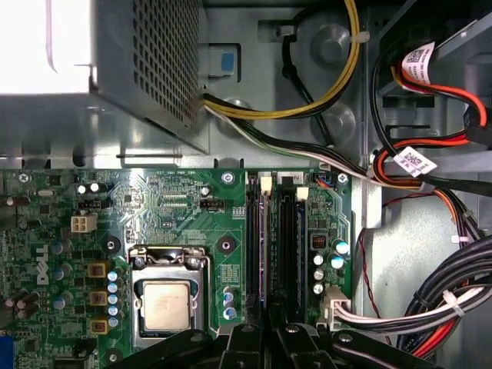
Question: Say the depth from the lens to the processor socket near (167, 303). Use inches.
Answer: approximately 7.5 inches

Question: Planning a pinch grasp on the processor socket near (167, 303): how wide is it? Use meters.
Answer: approximately 0.030 meters

